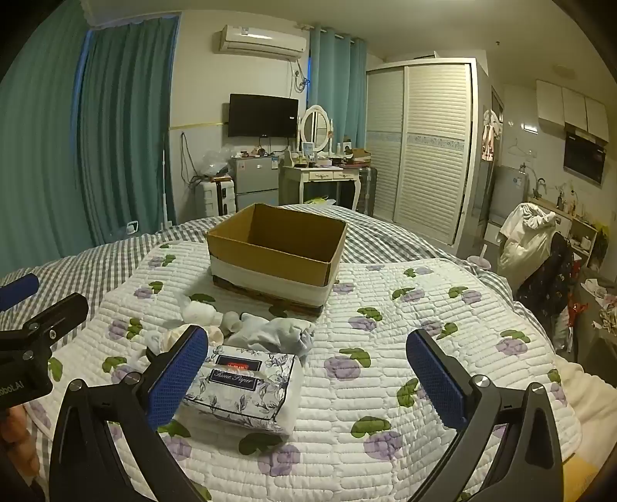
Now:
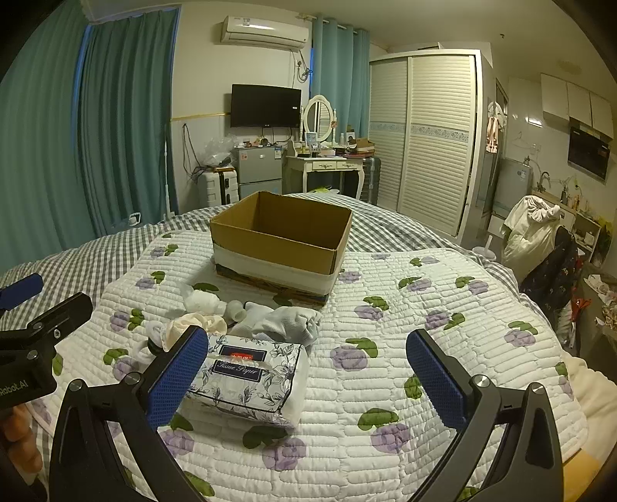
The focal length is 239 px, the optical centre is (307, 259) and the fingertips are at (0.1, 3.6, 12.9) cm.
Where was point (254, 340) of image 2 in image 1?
[250, 351]
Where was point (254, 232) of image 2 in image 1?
[250, 245]
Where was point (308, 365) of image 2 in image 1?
[302, 374]
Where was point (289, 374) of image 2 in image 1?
[283, 383]
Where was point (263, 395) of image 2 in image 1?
[258, 403]
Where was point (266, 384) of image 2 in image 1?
[261, 392]
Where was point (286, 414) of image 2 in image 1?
[280, 422]
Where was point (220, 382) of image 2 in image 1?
[217, 390]
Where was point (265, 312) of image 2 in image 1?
[261, 323]
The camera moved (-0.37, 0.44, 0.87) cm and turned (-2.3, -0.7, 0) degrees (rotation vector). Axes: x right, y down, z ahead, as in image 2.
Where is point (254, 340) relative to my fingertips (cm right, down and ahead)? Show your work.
In image 1: (250, 351)
Lens distortion: small
Corrected for the turn = (250, 351) rotated by (2.3, 0.7, 0) degrees = (254, 340)
Parallax in x = 254 - 254 = 0 px, too small to triangulate
Depth by eye ≈ 24.3 cm
Right of the camera ≈ -5.7 cm
Down from the camera ≈ 8.8 cm
Offset = (right, down, depth) - fingertips = (-5.7, 8.8, 24.3) - (0.1, 3.6, 12.9) = (-5.8, 5.2, 11.4) cm
If I closed now, would that point be between the fingertips? no
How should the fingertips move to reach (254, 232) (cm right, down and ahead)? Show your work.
In image 1: (250, 245)
Lens distortion: small
Corrected for the turn = (250, 245) rotated by (2.3, 0.7, 0) degrees = (253, 235)
Parallax in y = 235 - 232 = 3 px, too small to triangulate
Depth by eye ≈ 35.8 cm
Right of the camera ≈ -8.1 cm
Down from the camera ≈ -4.0 cm
Offset = (right, down, depth) - fingertips = (-8.1, -4.0, 35.8) - (0.1, 3.6, 12.9) = (-8.2, -7.6, 22.9) cm
If I closed now, would that point be between the fingertips? no
